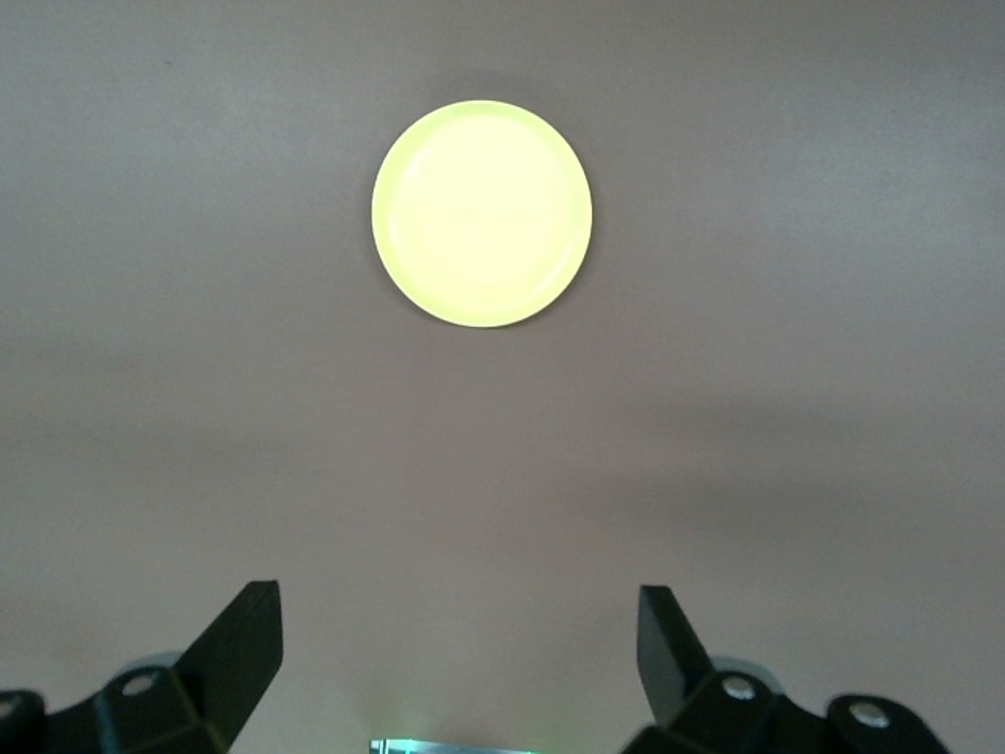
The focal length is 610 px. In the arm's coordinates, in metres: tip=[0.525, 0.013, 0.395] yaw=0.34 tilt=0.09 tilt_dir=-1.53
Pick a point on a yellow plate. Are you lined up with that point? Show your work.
Yellow plate: at (482, 211)
Where the gripper would land: (501, 358)
Offset right in the image ≈ -0.013 m
Offset up in the image ≈ 0.130 m
Image right, in the arm's axes = (cos(yaw), sin(yaw)) = (cos(0.34), sin(0.34)) = (0.943, 0.333)
Image up, in the arm's axes = (-sin(yaw), cos(yaw)) = (-0.333, 0.943)
Move = offset right × image right + offset up × image up = -0.013 × (0.943, 0.333) + 0.130 × (-0.333, 0.943) = (-0.056, 0.118) m
New position = tip + move = (0.525, 0.013) + (-0.056, 0.118) = (0.469, 0.131) m
Distance to move = √((-0.056)² + 0.118²) = 0.131 m
Lined up (within 0.02 m)? 0.131 ≥ 0.02, so no
